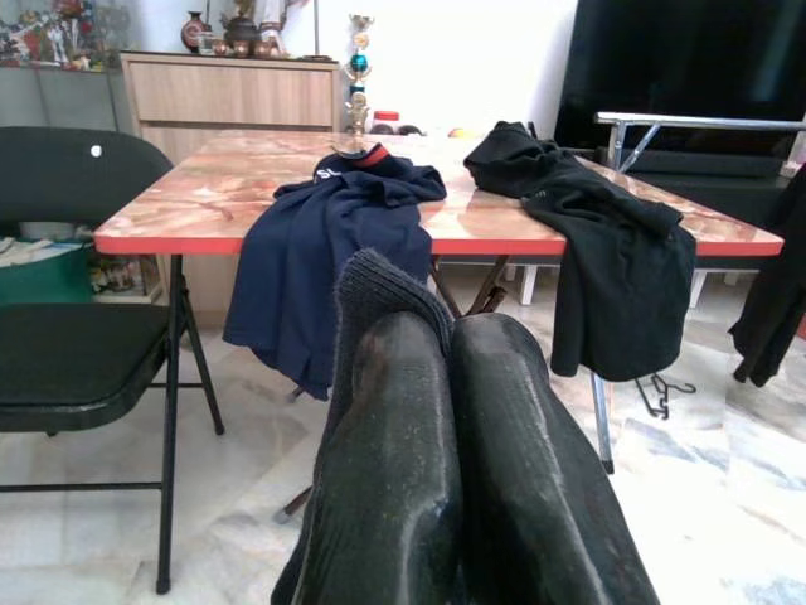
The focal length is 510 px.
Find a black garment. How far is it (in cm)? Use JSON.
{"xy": [627, 261], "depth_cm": 60.0}
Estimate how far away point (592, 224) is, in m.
0.627
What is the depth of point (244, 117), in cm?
143.9
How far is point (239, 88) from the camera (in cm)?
140.7
